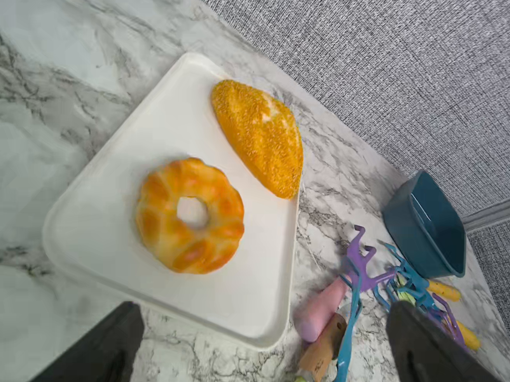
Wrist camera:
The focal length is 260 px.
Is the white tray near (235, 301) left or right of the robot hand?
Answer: Looks like left.
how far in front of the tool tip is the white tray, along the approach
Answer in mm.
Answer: 101 mm or so.
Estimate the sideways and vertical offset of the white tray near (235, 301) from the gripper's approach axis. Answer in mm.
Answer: Go 24 mm to the left and 127 mm down.
